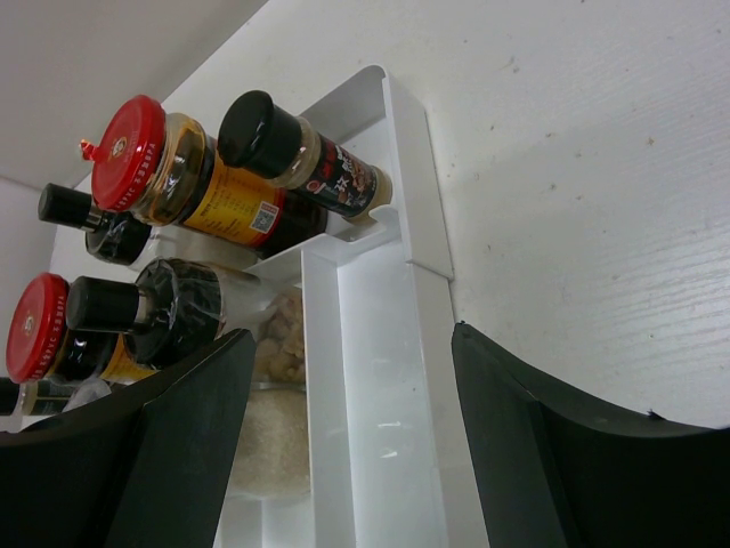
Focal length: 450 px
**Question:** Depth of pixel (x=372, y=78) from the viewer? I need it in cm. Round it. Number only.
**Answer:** 28

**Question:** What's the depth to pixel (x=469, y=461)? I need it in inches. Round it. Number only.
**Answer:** 8

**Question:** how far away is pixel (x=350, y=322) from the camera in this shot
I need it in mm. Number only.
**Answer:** 286

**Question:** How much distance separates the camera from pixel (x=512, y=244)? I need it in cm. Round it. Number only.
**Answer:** 23

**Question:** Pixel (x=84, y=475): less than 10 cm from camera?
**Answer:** Yes

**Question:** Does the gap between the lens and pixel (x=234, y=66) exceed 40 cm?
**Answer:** Yes

